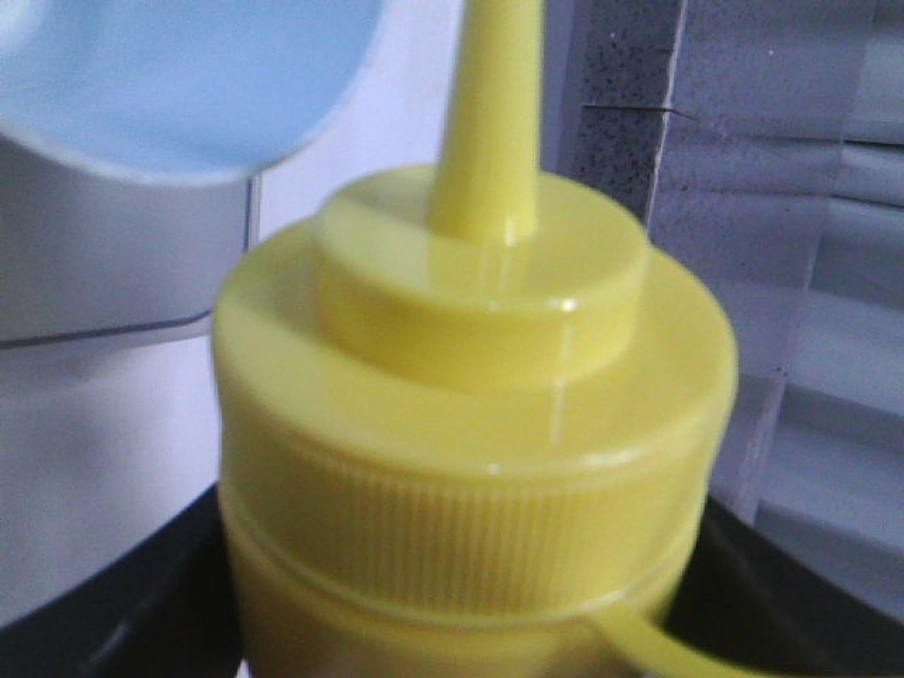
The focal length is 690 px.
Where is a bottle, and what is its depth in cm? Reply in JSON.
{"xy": [475, 382], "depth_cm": 6.9}
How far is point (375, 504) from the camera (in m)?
0.063
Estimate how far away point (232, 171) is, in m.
0.088
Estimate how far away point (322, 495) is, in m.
0.064
